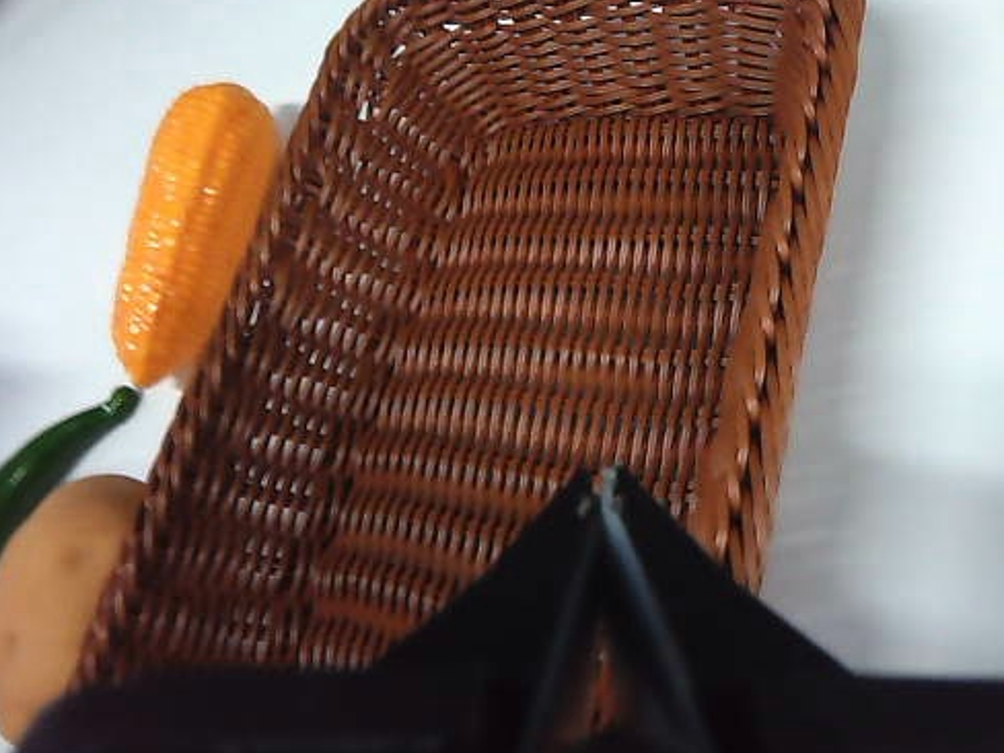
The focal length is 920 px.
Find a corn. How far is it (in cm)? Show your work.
Position in the image: (219, 140)
Edge pixels: (147, 386), (233, 85)
Size in pixels = sqrt((233 - 147)^2 + (386 - 85)^2) = 313 px
Actual size: about 12.7 cm
Depth = focal length * actual size / size in pixels = 920 * 12.7 / 313 = 37.3 cm
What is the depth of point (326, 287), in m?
0.329
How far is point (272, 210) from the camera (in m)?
0.319
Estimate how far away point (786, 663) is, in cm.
8.0
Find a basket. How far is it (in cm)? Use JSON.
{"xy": [533, 256], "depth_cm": 33.4}
